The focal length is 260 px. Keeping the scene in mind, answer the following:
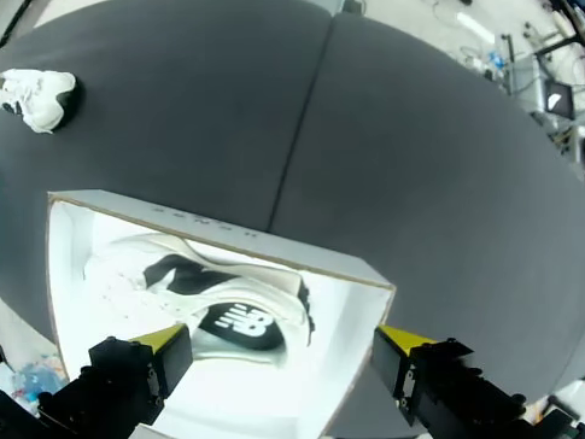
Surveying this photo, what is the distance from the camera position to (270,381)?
31.2cm

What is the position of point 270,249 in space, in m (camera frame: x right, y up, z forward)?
(-0.020, -0.027, 0.231)

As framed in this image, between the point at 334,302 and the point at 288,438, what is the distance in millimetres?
230

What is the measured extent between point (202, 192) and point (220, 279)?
0.376ft

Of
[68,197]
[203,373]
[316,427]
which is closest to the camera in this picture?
[68,197]

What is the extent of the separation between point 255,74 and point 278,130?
8.4cm

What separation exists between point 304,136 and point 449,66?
0.888ft

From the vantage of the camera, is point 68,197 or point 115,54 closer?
point 68,197

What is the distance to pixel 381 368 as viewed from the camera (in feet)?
0.31

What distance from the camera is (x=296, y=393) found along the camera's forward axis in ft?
1.04

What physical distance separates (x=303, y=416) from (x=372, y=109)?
0.45m

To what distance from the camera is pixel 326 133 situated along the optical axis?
292 millimetres

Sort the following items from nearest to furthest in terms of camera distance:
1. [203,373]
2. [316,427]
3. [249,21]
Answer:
[316,427] < [249,21] < [203,373]

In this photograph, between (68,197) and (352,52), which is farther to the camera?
(352,52)

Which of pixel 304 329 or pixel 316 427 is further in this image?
pixel 316 427

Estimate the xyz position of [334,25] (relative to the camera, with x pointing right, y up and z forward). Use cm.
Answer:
(6.1, 27.2, 27.8)

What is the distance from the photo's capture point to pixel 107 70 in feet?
0.88

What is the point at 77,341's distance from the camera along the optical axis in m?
0.25

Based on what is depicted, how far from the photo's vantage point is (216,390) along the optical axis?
1.013 feet

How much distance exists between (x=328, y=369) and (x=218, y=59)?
0.43 metres

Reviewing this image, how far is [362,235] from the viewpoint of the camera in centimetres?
30.5

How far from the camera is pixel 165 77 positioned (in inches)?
10.83

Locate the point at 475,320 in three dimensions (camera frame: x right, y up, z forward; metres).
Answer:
(0.316, -0.166, 0.327)
